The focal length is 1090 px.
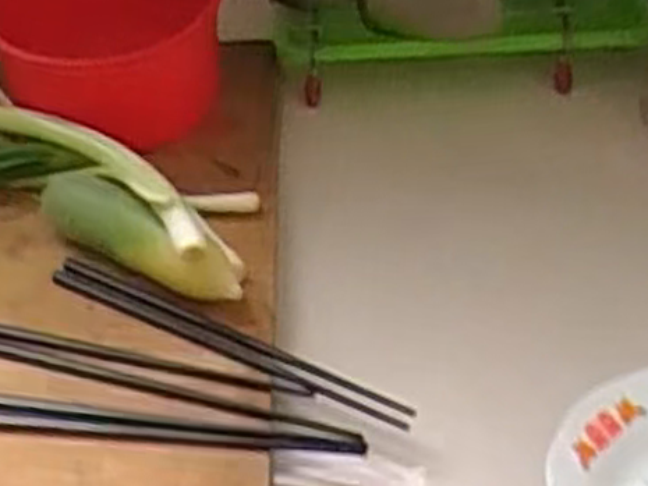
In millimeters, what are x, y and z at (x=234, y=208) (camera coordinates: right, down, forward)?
(-58, -22, 705)

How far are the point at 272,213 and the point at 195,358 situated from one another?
129 millimetres

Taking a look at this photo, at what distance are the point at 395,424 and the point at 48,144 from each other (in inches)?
11.71

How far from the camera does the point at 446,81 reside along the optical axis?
82.4 cm

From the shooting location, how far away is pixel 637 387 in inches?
23.86

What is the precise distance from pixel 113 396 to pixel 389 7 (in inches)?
12.92

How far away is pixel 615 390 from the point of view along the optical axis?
1.959 feet

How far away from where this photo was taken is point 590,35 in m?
0.796

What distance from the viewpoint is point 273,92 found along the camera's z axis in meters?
0.764

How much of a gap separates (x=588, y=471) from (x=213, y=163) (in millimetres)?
322

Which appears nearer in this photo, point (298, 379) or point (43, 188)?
point (298, 379)

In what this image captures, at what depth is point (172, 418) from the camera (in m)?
0.592

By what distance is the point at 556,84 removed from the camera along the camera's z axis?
818mm

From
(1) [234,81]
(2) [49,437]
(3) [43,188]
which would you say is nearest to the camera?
(2) [49,437]

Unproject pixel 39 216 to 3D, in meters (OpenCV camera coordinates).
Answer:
(-0.185, -0.018, 0.699)

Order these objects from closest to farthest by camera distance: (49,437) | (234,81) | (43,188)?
1. (49,437)
2. (43,188)
3. (234,81)

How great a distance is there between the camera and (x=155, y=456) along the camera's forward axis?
577mm

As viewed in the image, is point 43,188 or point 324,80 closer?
point 43,188

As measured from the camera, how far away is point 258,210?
70.4 cm

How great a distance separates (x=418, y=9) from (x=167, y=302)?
0.895ft

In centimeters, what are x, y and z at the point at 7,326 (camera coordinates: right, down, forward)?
(-19.0, 5.0, 63.7)

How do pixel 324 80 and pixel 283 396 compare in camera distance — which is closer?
pixel 283 396

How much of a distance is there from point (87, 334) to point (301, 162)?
0.929ft
